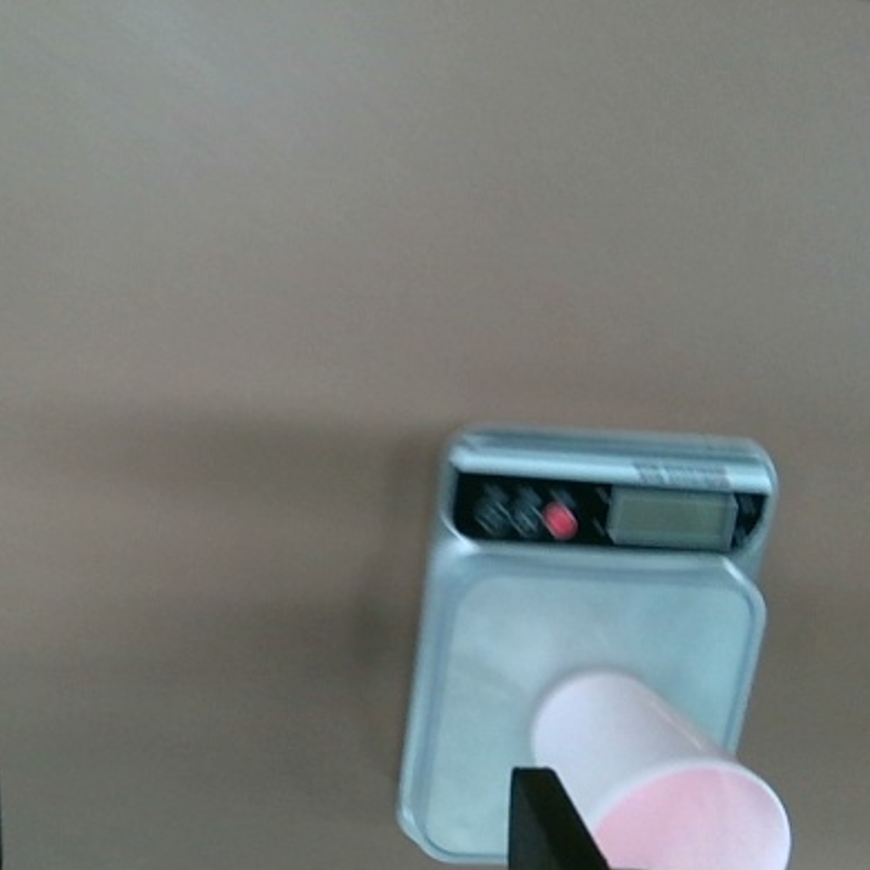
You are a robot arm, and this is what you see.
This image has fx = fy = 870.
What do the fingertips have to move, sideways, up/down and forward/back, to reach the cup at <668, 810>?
right by 5.3 in, down by 2.9 in, forward by 5.2 in

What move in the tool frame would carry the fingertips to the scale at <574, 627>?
right by 4.9 in, down by 1.2 in, forward by 8.4 in

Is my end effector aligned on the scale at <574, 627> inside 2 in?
no

